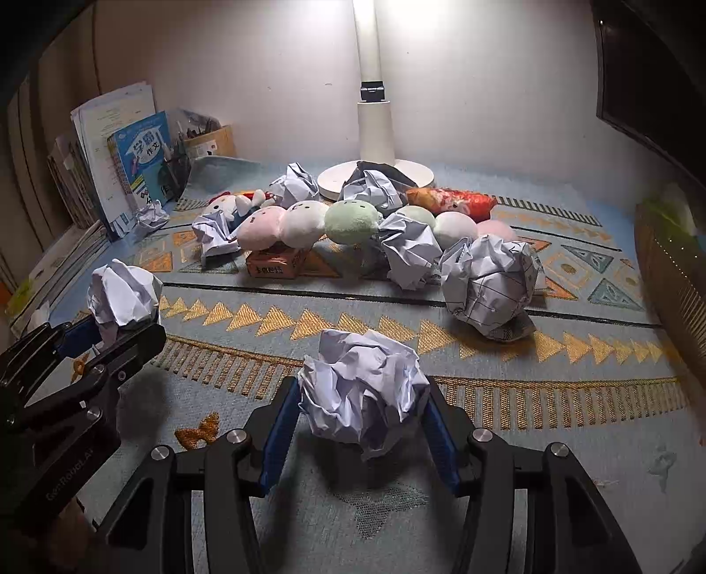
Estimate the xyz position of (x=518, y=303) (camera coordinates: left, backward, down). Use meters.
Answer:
(-0.092, -0.135, -0.006)

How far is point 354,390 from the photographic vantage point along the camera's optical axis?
3.93 inches

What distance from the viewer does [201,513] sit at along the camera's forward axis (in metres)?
0.095

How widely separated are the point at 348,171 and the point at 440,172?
0.140 metres

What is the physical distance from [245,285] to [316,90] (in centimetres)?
35.0

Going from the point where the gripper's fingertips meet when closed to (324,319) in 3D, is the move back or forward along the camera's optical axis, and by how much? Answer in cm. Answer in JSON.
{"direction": "forward", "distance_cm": 5.1}

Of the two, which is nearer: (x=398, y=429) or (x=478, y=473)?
(x=478, y=473)

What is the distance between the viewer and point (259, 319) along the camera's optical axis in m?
0.186

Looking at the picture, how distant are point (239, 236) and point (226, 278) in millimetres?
50

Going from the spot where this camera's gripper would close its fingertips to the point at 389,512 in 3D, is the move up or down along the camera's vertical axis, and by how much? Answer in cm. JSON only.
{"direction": "down", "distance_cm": 5.2}

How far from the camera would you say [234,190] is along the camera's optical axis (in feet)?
1.307

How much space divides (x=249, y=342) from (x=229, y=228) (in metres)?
0.158

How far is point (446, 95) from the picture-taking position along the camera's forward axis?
291mm

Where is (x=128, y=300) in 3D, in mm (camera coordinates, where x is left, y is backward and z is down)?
(117, -103, -6)

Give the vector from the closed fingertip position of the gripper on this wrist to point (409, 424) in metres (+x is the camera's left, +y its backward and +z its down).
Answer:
(-0.021, 0.026, 0.009)

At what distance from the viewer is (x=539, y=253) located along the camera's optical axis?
21.4cm

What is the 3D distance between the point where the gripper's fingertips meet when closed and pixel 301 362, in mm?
45

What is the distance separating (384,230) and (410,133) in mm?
289

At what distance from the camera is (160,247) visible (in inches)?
11.76

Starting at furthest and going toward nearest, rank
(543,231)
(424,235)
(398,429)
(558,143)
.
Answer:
(558,143)
(543,231)
(424,235)
(398,429)

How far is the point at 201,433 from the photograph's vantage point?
128 mm

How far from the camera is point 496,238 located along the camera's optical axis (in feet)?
0.451

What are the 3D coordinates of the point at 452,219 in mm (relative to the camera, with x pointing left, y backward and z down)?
(-79, -203, -77)

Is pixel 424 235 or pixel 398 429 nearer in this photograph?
pixel 398 429

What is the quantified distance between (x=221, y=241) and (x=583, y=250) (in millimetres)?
381

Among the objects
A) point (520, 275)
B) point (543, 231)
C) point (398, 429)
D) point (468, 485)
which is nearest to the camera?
point (468, 485)

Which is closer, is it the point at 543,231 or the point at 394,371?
the point at 394,371
